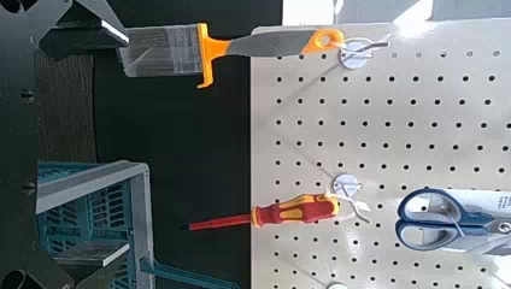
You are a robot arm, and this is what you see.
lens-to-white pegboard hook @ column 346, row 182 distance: 363 mm
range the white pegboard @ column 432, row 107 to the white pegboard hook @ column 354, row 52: 123 mm
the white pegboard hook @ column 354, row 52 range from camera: 327 mm
